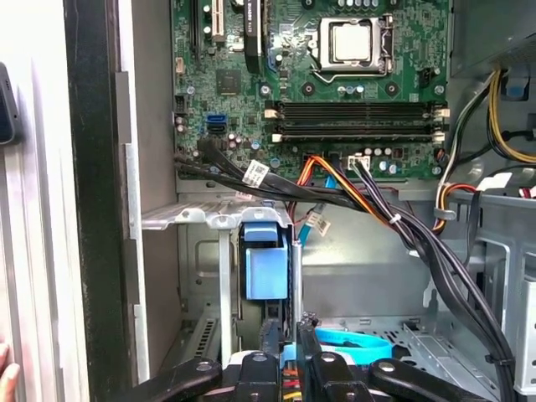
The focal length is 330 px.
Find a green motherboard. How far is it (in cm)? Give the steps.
Location: (249, 104)
Edges: (175, 90), (445, 90)
Span in pixels = 445 - 175 = 270 px
True span ≈ 24.4 cm
Distance = focal length · true span / span in pixels = 330 · 24.4 / 270 = 29.8 cm
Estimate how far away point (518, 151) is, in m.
0.309
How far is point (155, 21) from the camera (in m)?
0.255
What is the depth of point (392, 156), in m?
0.297
